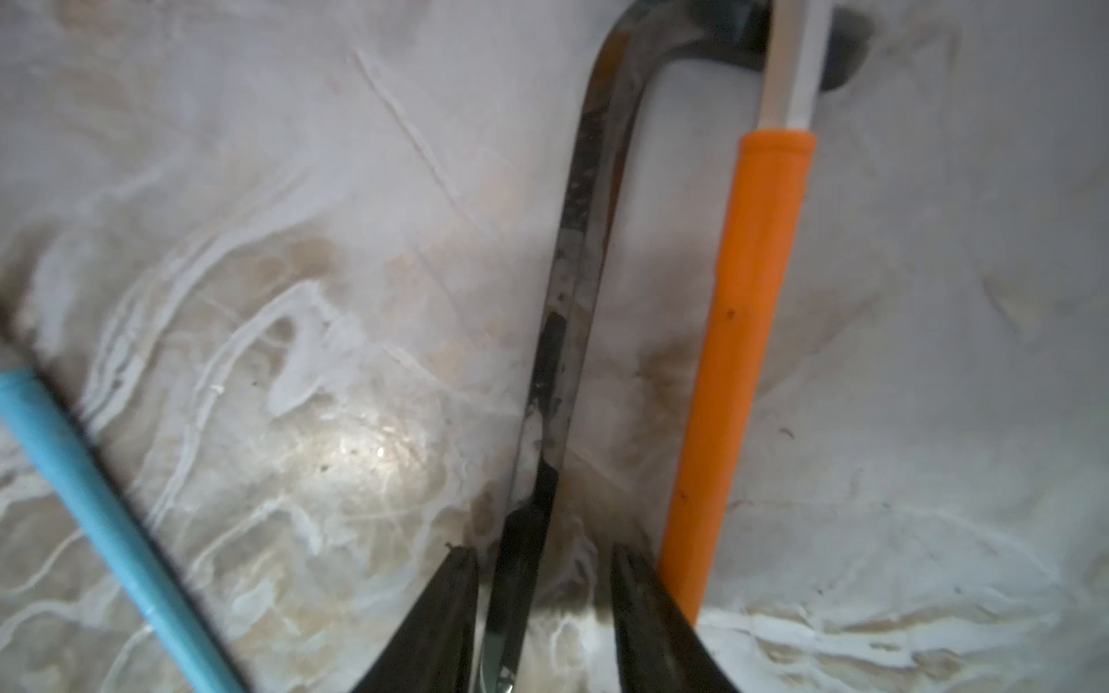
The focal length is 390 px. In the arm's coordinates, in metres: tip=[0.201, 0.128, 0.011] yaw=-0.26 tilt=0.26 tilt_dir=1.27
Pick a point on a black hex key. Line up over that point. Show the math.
Black hex key: pixel (576, 240)
Where the gripper would land: (549, 558)
Offset right in the image ≈ 0.004 m
Offset up in the image ≈ 0.073 m
Image right, in the arm's axes = (cos(yaw), sin(yaw)) = (cos(-0.26), sin(-0.26)) = (0.966, -0.257)
Image up, in the arm's axes = (-sin(yaw), cos(yaw)) = (0.257, 0.966)
Move = offset right × image right + offset up × image up = 0.004 × (0.966, -0.257) + 0.073 × (0.257, 0.966) = (0.023, 0.069) m
Goal = tip + move = (0.201, 0.128) + (0.023, 0.069) = (0.224, 0.197) m
Length of the move = √(0.023² + 0.069²) = 0.073 m
Already lined up (within 0.02 m)? 0.073 ≥ 0.02, so no
